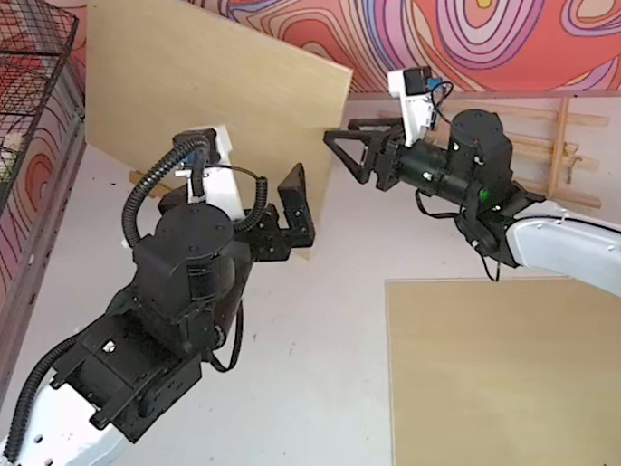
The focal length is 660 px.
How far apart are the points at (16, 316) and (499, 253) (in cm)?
72.3
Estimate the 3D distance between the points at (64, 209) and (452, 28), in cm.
71.7
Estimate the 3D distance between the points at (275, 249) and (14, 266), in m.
0.650
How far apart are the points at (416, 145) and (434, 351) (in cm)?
31.0
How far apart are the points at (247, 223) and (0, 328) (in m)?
0.644
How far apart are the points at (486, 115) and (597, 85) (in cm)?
62.4
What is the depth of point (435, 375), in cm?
89.1
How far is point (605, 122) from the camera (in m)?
1.172
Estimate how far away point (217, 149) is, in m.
0.580
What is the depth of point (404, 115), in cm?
77.8
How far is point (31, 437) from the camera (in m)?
0.453
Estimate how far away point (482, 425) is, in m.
0.847
